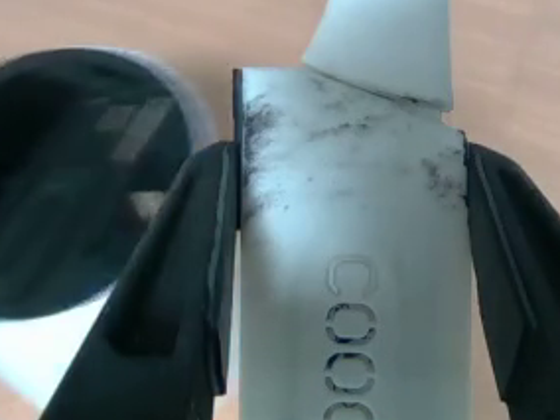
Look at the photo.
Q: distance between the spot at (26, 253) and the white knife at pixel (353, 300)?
20.9 centimeters.
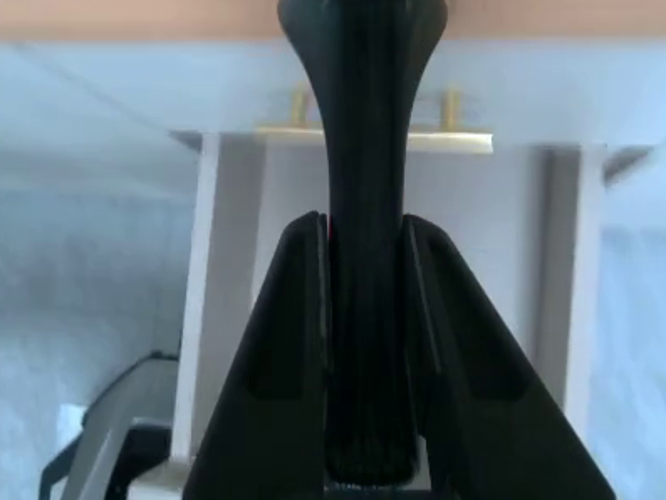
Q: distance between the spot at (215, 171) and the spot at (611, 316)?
76.3 centimeters.
